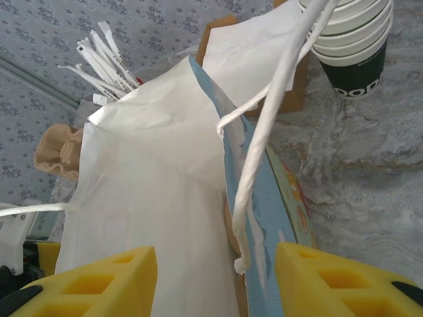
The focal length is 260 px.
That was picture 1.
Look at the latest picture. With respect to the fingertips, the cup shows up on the right side of the frame.
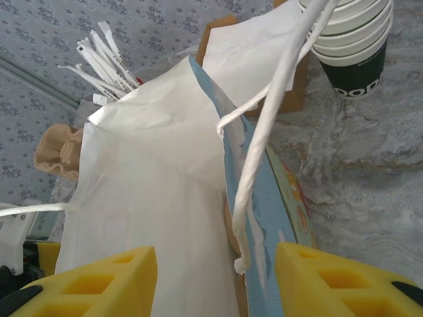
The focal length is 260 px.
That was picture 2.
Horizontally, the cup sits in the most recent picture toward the right.
